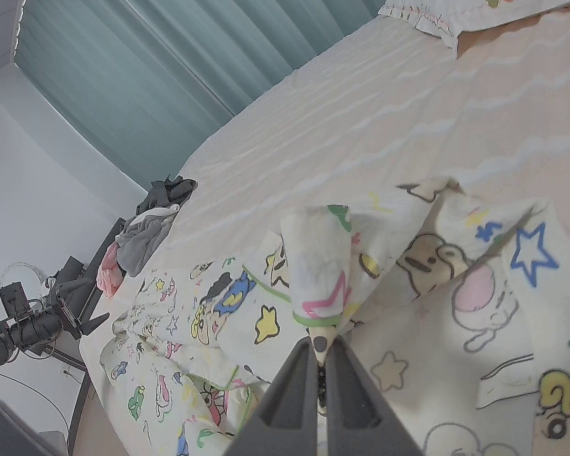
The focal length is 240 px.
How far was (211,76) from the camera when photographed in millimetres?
1438

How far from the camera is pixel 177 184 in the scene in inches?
30.27

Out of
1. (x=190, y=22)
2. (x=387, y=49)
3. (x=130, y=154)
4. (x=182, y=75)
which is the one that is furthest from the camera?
(x=130, y=154)

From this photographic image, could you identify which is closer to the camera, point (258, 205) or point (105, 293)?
point (258, 205)

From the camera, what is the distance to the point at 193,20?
114.6 cm

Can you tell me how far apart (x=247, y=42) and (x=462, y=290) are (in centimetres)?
165.9

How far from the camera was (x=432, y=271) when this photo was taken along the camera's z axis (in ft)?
0.343

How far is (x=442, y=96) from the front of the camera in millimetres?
193

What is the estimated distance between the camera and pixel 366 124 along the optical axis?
0.263 m

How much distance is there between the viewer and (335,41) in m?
1.118

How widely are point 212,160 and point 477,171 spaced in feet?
2.770

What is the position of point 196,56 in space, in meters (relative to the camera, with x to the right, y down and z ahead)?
(-0.634, -1.144, 1.341)

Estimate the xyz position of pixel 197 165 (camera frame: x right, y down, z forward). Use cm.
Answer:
(-42.6, -29.7, 109.4)

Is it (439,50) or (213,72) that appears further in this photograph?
(213,72)

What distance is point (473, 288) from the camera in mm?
97

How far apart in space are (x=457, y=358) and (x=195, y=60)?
1.894 m

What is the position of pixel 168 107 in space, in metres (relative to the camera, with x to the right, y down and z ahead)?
(-0.957, -0.947, 1.682)

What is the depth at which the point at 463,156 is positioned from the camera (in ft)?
0.466

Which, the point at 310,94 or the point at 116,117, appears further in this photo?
the point at 116,117

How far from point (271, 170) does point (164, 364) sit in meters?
0.307

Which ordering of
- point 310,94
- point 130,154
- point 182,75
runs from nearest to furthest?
point 310,94 < point 182,75 < point 130,154

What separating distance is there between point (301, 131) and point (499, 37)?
1.128 feet

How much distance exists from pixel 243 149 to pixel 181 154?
1725mm
